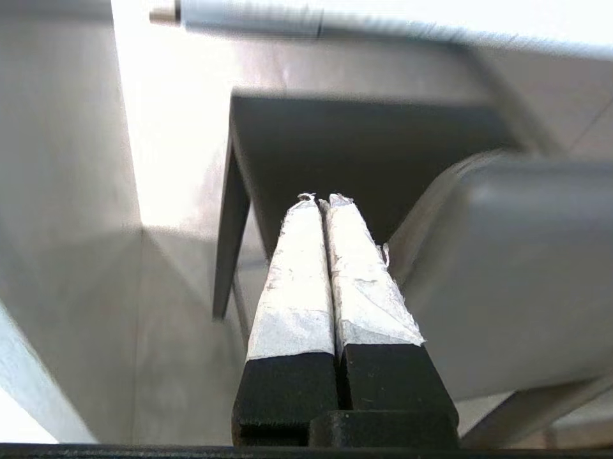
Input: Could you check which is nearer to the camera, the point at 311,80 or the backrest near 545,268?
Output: backrest near 545,268
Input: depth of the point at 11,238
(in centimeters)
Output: 24.9
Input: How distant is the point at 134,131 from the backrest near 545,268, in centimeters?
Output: 133.6
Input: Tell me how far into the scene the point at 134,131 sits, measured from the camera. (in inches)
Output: 51.4
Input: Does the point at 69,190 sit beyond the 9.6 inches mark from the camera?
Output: Yes
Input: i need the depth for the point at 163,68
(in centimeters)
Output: 154.6
